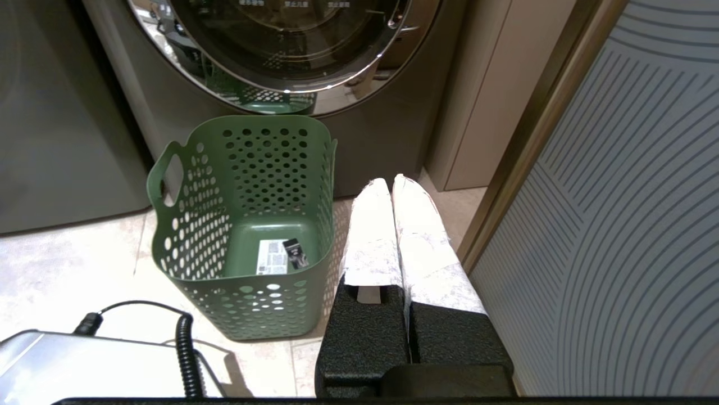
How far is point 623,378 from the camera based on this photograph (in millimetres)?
429

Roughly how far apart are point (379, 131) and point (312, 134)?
177 millimetres

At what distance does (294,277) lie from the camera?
0.528 m

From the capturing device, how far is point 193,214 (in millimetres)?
683

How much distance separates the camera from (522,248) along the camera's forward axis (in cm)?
55.0

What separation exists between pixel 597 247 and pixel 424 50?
50.2cm

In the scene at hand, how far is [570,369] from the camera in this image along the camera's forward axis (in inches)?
20.15

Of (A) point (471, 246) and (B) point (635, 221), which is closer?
(B) point (635, 221)

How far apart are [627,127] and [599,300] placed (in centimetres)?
21.5

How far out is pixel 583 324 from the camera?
478 millimetres

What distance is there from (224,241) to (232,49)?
1.364 feet

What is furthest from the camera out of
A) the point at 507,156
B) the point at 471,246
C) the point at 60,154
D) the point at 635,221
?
the point at 60,154

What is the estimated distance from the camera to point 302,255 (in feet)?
2.897

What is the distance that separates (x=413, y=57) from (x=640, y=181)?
1.604 ft

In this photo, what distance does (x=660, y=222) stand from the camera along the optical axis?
0.363 m

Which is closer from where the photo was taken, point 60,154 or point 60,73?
point 60,73

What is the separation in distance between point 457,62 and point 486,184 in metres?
0.393

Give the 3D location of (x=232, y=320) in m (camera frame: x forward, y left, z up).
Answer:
(0.621, 0.223, -0.203)

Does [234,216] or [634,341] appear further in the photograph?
[234,216]

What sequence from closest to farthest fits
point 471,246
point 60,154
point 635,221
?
point 635,221, point 471,246, point 60,154

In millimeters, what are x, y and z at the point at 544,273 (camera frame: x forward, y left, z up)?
(523, -264, -103)

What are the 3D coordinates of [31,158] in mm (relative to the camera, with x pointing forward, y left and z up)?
(729, 673, 90)

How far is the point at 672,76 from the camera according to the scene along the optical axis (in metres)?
0.331
